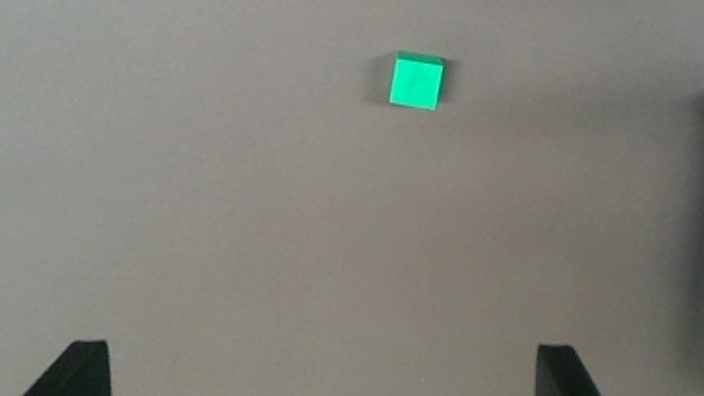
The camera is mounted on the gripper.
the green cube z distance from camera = 56 centimetres
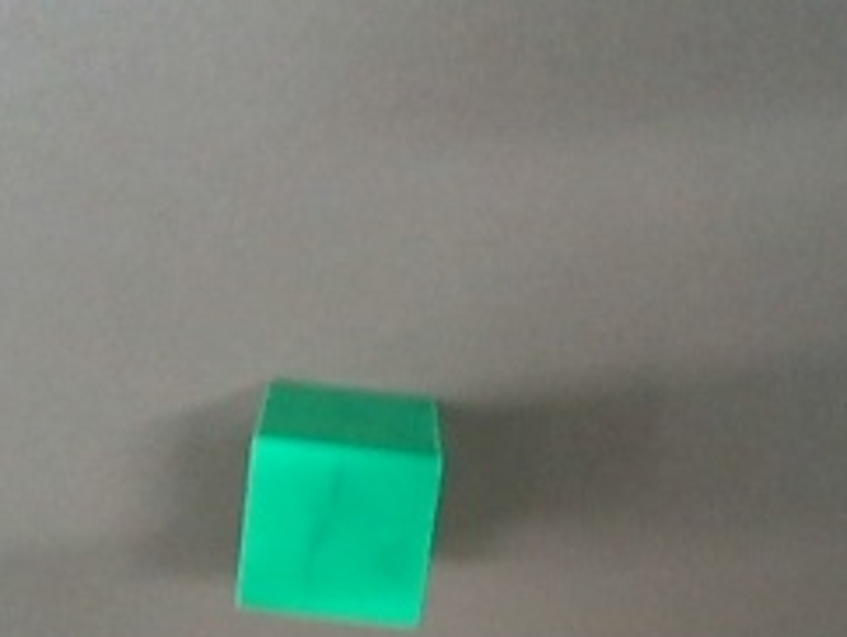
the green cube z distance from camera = 24 centimetres
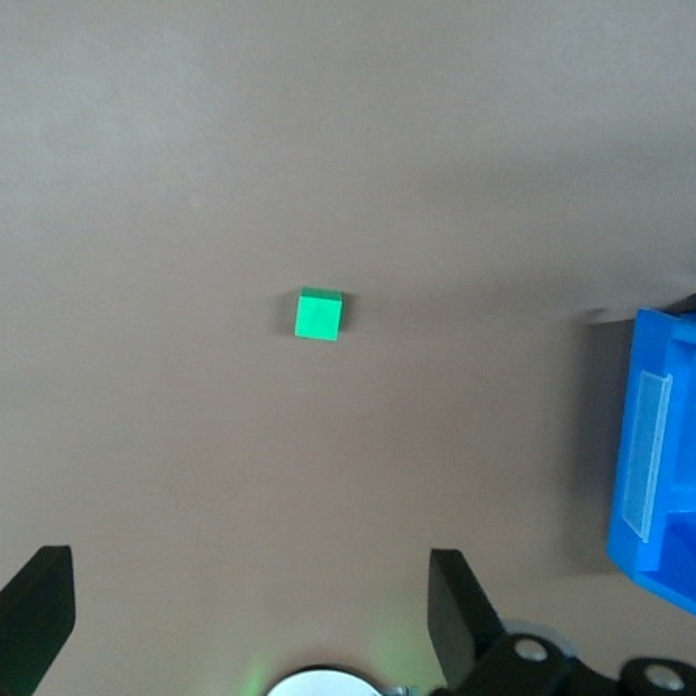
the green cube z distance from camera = 51 centimetres
